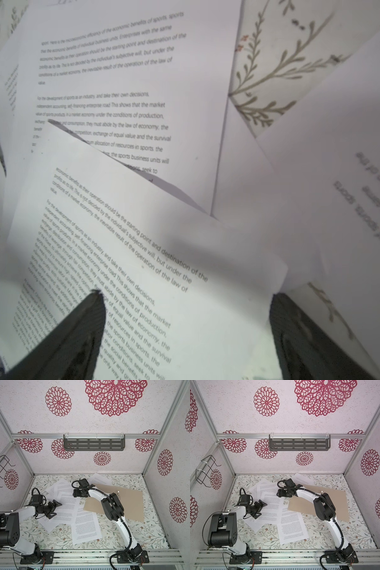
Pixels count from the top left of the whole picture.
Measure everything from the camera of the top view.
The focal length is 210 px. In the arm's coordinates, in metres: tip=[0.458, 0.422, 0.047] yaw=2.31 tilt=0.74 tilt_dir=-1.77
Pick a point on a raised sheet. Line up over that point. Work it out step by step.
Raised sheet: pixel (149, 250)
Going straight down, the gripper lands at: (203, 290)
Error right in the picture ≈ -0.035 m
Error up in the picture ≈ 0.017 m
Picture right, in the arm's axes = (cos(yaw), sin(yaw)) = (cos(2.31), sin(2.31)) = (-0.674, 0.739)
Picture up, in the arm's axes = (-sin(yaw), cos(yaw)) = (-0.739, -0.674)
Move = error right · picture right + error up · picture up = -0.035 · (-0.674, 0.739) + 0.017 · (-0.739, -0.674) = (0.011, -0.037) m
New position = tip + move = (0.458, 0.422) + (0.011, -0.037) = (0.469, 0.385) m
Distance to move = √(0.011² + (-0.037)²) = 0.039 m
Already lined up (within 0.02 m)? 0.039 ≥ 0.02, so no
